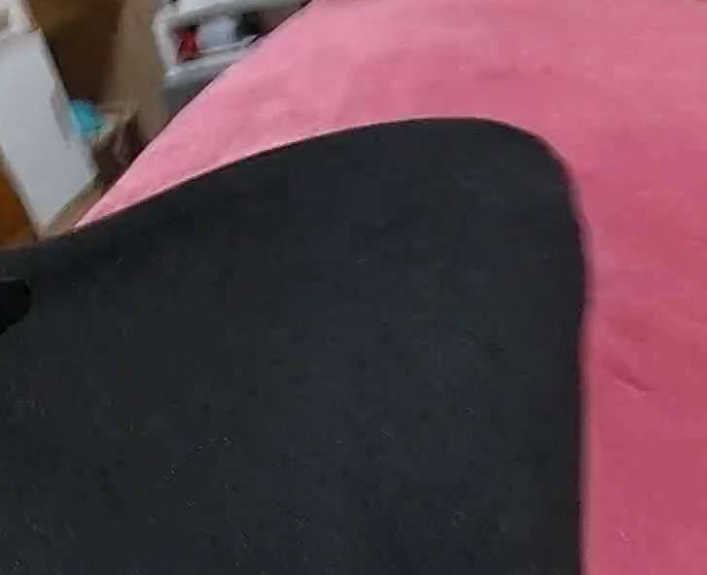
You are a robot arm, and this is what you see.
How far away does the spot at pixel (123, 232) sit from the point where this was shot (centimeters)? The distance between the lens and the spot at pixel (123, 232) is 20.4cm.
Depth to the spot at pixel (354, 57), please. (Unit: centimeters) The depth of the spot at pixel (354, 57) is 52.7cm.
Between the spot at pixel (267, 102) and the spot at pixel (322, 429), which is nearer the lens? In this photo, of the spot at pixel (322, 429) and the spot at pixel (267, 102), the one closer to the camera is the spot at pixel (322, 429).
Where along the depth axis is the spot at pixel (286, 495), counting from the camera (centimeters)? In camera coordinates, the spot at pixel (286, 495) has a depth of 13.3cm.
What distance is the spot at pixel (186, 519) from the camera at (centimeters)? The camera depth at the spot at pixel (186, 519) is 13.0cm.
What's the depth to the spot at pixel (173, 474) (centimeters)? As far as I can tell, the spot at pixel (173, 474) is 14.0cm from the camera.
